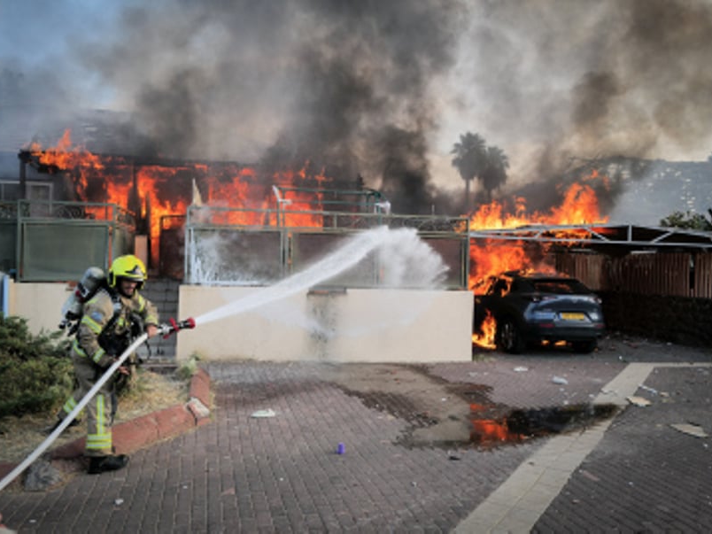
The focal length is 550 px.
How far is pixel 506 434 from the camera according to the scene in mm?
5656

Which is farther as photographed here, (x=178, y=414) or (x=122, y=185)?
(x=122, y=185)

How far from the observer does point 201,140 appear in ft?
50.0

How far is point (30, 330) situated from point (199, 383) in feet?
12.1

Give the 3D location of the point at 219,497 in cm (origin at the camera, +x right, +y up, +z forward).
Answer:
(-98, -164, 387)

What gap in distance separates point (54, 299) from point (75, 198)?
6289 mm

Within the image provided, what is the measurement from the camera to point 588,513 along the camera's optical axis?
3815 mm

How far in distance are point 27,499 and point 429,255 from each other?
7.04 metres

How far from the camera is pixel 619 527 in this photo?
11.9 ft

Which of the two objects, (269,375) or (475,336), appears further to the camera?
(475,336)

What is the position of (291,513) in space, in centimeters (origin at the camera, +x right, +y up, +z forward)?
(-43, -166, 368)

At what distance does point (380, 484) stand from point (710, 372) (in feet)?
24.8

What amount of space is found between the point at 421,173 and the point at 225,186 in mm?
7584

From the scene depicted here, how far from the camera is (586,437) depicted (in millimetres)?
5594

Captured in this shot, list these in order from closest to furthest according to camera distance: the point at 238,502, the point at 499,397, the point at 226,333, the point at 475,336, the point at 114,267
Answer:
the point at 238,502, the point at 114,267, the point at 499,397, the point at 226,333, the point at 475,336

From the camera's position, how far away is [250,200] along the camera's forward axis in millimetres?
15058

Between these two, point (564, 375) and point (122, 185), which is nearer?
point (564, 375)

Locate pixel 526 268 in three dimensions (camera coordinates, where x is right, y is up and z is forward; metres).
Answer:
(4.90, -0.05, 15.80)

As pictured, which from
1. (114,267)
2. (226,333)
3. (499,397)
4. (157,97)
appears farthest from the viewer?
(157,97)

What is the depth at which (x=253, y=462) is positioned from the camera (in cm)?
459

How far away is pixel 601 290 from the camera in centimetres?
1523

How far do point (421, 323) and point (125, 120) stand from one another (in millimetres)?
11920

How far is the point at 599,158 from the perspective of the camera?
19184 mm
